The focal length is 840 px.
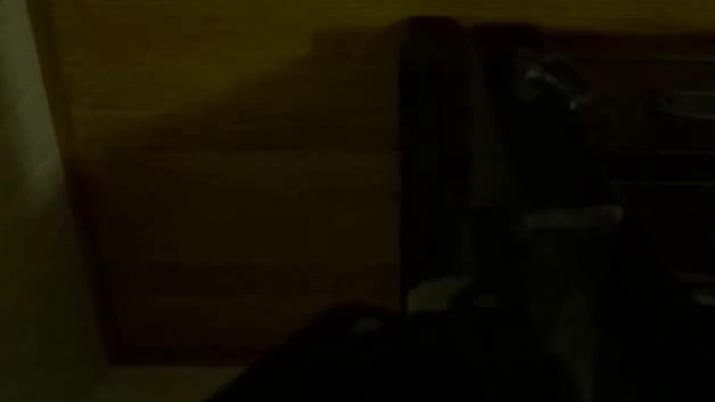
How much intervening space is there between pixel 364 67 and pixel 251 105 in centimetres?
14.6

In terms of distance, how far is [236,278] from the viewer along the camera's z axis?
1.149 metres

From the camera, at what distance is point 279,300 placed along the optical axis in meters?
1.166

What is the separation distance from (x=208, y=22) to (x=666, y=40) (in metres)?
0.511

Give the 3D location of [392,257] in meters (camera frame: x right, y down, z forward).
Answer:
(0.047, 0.075, 1.114)

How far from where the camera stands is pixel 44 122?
991 mm

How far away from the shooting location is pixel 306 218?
1088 millimetres

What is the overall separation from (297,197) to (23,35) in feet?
1.206

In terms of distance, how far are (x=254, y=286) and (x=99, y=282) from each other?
208 millimetres

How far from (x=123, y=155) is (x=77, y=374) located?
0.295 metres

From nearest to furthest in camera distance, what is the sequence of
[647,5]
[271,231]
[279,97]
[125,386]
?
[647,5]
[279,97]
[271,231]
[125,386]

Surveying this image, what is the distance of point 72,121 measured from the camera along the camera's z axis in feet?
3.387

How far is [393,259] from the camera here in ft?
3.655

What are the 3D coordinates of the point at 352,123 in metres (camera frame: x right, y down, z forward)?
(-0.006, -0.094, 1.009)

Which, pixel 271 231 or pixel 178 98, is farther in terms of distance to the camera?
pixel 271 231

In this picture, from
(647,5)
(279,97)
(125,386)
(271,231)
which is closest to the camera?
(647,5)

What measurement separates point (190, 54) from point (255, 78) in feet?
0.258

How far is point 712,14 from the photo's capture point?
2.966 feet

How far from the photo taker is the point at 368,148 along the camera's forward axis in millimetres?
1027

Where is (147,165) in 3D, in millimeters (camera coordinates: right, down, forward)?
(-261, -45, 1061)

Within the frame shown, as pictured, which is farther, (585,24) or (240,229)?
(240,229)

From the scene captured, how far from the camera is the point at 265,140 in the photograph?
3.383 feet

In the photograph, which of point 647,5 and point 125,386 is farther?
point 125,386
